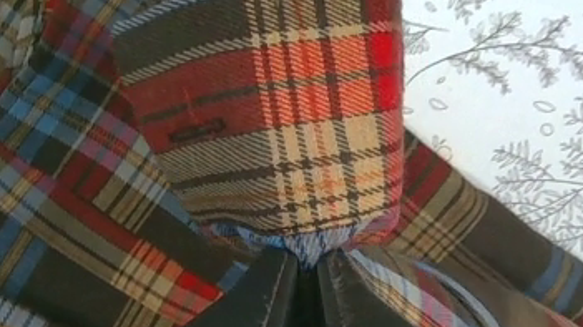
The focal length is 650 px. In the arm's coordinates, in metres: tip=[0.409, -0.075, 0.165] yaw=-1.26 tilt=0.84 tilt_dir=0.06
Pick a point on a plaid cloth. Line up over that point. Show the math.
Plaid cloth: pixel (17, 228)
Spot straight below the gripper: (306, 254)
Error right in the image: about -0.084 m
Error up in the image: about -0.011 m (measured parallel to the ground, though from here the point appears above the landing spot)
Image right, in the arm's axes = (cos(yaw), sin(yaw)) = (cos(-1.26), sin(-1.26)) = (0.306, -0.952)
Image up, in the arm's axes = (-sin(yaw), cos(yaw)) = (0.952, 0.306)
Move = error right * image right + error up * image up = -0.084 * (0.306, -0.952) + (-0.011) * (0.952, 0.306) = (-0.036, 0.077) m
Goal = tip + move = (0.409, -0.075) + (-0.036, 0.077) = (0.373, 0.002) m
Distance to move = sqrt((-0.036)^2 + 0.077^2) = 0.085 m
Already lined up (within 0.02 m)? 0.085 >= 0.02, so no
